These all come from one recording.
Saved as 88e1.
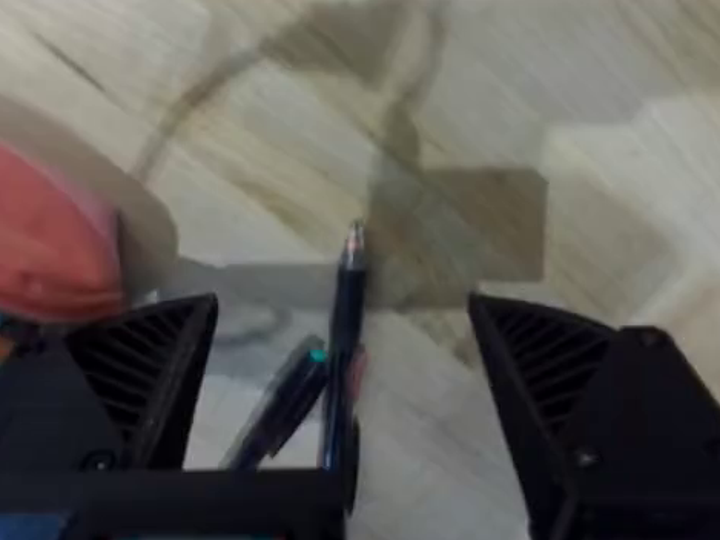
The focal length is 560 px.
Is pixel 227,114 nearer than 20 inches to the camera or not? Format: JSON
{"result": true}
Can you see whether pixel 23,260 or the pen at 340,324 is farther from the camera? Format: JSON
{"result": "pen at 340,324"}
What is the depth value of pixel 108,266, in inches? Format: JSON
{"result_in": 7.9}
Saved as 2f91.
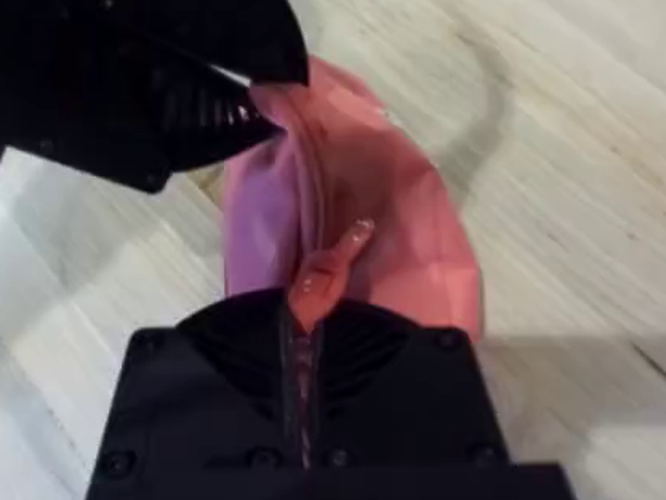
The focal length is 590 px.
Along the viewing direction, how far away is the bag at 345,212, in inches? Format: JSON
{"result_in": 8.3}
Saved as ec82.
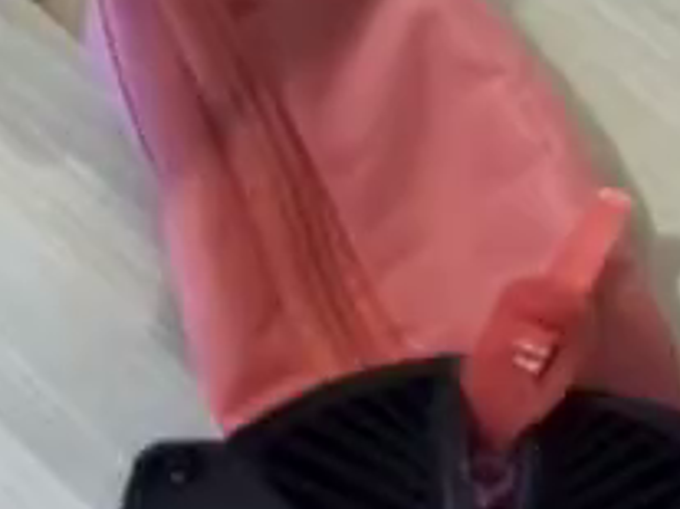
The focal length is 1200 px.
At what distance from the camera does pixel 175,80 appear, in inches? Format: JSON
{"result_in": 9.7}
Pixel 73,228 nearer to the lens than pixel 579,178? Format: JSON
{"result": false}
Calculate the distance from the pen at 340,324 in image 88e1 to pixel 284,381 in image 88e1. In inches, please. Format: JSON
{"result_in": 1.5}
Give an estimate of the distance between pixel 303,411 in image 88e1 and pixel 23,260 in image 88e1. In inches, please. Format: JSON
{"result_in": 5.0}
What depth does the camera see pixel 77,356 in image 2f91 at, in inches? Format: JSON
{"result_in": 11.9}
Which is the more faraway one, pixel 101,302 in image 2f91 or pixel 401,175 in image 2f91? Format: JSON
{"result": "pixel 101,302 in image 2f91"}
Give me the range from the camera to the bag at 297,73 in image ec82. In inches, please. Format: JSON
{"result_in": 9.4}
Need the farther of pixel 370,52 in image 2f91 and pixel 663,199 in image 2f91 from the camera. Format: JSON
{"result": "pixel 370,52 in image 2f91"}
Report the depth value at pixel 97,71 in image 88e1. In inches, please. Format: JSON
{"result_in": 7.8}
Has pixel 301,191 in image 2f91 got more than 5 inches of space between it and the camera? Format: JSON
{"result": true}
